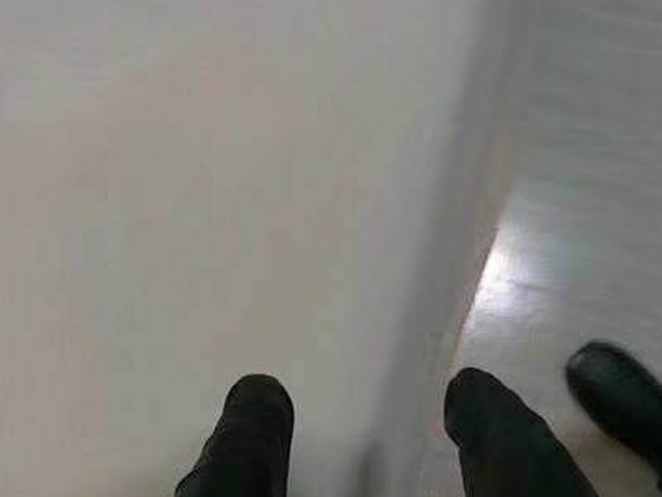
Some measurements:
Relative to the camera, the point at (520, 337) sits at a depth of 27.9 in.
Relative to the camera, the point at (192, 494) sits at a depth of 2.8 in.
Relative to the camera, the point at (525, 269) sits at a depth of 29.1 in.
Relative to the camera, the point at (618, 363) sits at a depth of 27.0 in.
